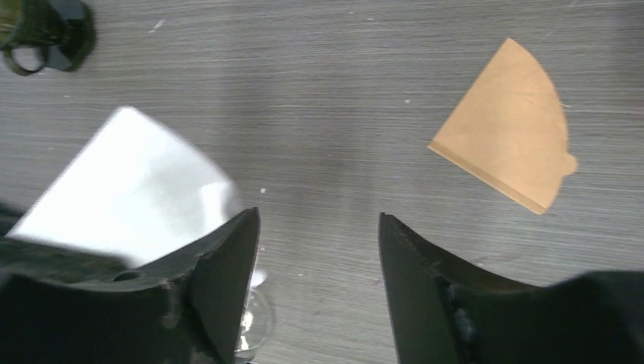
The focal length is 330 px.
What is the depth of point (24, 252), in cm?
11.4
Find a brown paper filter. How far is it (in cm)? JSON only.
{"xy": [502, 136], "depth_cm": 29.2}
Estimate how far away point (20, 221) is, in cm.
11.6
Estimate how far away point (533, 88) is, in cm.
28.6
